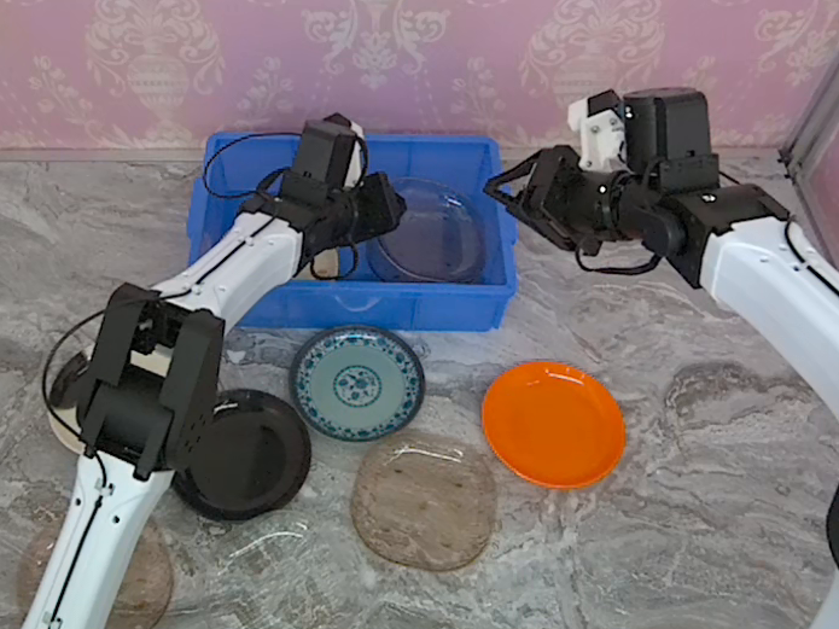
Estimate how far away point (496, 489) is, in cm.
91.6
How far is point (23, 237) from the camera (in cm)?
115.5
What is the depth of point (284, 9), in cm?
109.0
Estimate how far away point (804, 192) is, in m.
1.259
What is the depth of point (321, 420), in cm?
97.3
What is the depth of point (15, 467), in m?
0.950
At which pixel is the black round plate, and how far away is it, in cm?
(228, 453), 93.7 cm
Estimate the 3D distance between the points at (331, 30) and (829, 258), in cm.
71.9
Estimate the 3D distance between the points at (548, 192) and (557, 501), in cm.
34.1
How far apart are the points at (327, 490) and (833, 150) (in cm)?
83.8
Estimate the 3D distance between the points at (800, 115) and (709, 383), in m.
0.456
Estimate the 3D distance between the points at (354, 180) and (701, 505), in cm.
49.0
